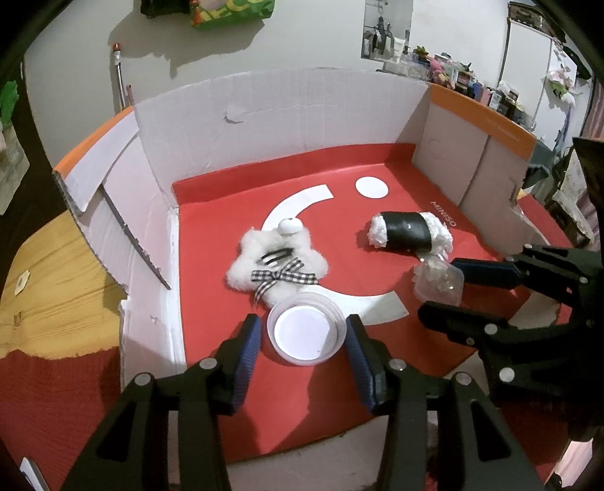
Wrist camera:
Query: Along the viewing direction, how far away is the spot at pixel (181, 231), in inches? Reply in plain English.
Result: It's roughly 6.8 in from the lens.
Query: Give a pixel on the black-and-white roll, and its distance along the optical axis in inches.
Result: (409, 230), 5.9 in
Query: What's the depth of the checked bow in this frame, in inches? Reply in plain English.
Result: Looks like 5.2 in.
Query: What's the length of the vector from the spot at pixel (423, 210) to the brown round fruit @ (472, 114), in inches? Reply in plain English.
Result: I don't see the brown round fruit anywhere in the frame.
